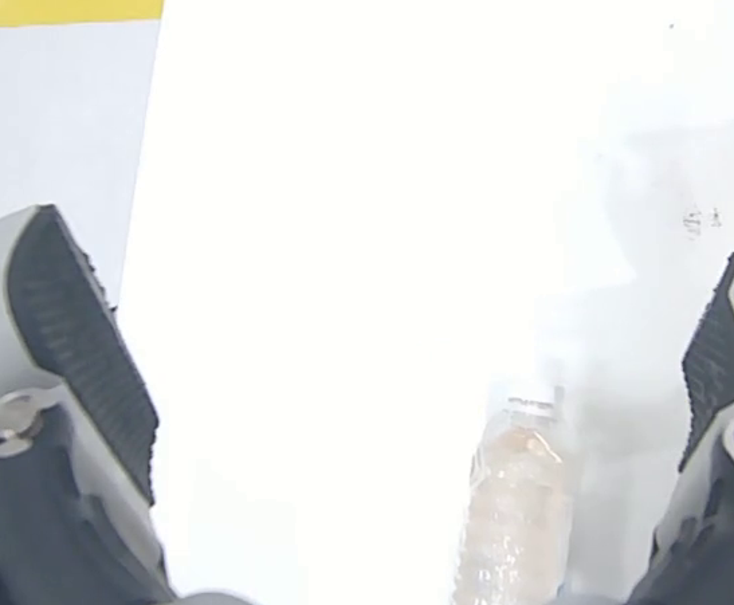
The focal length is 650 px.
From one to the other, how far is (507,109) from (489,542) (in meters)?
0.288

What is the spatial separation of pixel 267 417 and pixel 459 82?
0.276 meters

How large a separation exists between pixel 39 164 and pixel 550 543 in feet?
3.904

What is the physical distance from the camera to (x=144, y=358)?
18.34 inches

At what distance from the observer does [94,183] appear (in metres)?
1.198

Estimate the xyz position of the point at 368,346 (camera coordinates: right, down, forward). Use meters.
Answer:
(0.001, 0.029, 0.443)

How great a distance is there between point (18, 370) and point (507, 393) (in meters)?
0.362

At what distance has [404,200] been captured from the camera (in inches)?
17.88

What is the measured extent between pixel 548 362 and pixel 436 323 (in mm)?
77

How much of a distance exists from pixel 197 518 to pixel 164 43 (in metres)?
0.362

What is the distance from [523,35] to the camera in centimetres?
45.3

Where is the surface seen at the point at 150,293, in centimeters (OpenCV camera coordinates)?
(-15.6, -0.7, 47.3)

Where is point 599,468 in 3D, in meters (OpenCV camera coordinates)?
(0.146, 0.104, 0.407)

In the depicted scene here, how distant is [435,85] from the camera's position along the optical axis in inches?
18.20

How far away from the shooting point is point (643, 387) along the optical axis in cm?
40.7

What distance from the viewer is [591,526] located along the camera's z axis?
0.404m

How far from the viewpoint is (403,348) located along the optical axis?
0.439m

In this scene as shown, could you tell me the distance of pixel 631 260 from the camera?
418mm
